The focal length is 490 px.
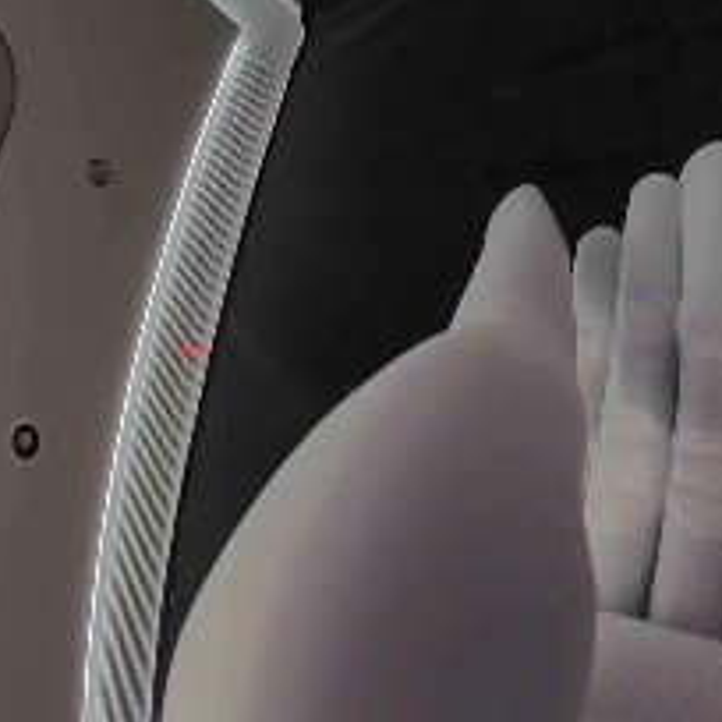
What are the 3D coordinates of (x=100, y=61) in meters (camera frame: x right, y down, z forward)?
(-0.795, -0.684, 1.242)

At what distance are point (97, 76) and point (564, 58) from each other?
49.90 inches

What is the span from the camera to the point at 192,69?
1.45m

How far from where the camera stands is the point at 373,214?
1107 mm

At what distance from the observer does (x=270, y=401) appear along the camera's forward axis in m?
1.21

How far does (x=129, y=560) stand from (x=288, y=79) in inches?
55.37

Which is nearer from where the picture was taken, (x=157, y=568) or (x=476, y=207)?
(x=476, y=207)

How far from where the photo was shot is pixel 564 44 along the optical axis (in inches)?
32.23

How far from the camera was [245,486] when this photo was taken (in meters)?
1.21

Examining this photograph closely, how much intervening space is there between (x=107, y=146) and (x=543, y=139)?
1.20 meters

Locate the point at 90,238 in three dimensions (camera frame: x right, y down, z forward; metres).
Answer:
(-0.787, -0.272, 1.282)

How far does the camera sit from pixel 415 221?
0.99 meters

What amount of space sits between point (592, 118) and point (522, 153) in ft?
0.48

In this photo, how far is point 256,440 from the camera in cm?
121.9

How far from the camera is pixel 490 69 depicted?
95.2cm

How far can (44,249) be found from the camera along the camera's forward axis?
1.19 m

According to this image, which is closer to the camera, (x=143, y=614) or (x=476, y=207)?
(x=476, y=207)

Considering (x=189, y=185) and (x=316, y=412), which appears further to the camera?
(x=189, y=185)

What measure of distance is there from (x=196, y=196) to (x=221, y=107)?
261 mm

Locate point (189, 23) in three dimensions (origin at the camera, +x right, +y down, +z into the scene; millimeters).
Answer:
(-600, -873, 1419)

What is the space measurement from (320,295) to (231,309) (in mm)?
445
